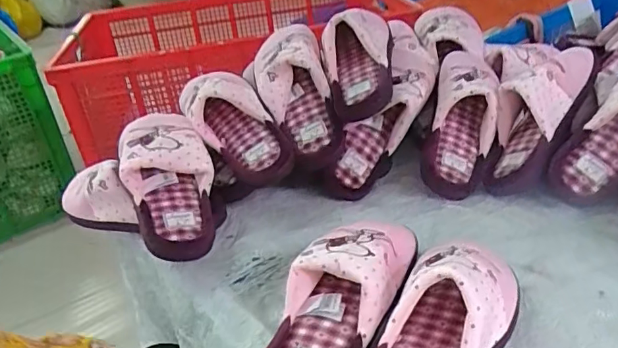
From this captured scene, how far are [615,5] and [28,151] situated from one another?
1.543 m

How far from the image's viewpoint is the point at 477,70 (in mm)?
705

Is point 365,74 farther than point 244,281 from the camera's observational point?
Yes

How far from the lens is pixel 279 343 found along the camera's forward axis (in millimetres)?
433

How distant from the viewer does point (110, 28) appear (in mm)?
1699

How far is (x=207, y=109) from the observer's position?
0.673 m

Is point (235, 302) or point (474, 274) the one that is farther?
point (235, 302)

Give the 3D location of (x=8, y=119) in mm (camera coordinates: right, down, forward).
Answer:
(-803, -145, 1376)

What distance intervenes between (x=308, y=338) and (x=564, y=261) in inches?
11.08

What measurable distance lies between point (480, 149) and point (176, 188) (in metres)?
0.391

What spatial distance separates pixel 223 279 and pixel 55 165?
1.158 m

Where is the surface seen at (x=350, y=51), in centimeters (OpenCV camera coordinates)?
(5.7, -16.9, 70.9)

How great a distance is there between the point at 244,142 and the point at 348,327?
0.966 feet

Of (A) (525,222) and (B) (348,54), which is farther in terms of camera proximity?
(B) (348,54)

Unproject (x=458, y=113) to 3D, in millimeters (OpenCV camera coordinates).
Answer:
(201, -81, 692)

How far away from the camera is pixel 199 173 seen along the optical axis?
0.601 metres

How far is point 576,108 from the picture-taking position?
2.142ft

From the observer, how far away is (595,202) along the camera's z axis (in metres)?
0.590

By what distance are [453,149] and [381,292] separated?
11.28 inches

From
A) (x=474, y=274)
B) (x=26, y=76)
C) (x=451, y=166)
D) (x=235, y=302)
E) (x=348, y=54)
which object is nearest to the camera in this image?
(x=474, y=274)

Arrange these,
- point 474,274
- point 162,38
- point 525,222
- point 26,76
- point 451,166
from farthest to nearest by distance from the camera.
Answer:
1. point 162,38
2. point 26,76
3. point 451,166
4. point 525,222
5. point 474,274

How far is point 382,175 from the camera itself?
0.703m

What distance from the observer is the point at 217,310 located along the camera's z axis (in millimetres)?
516
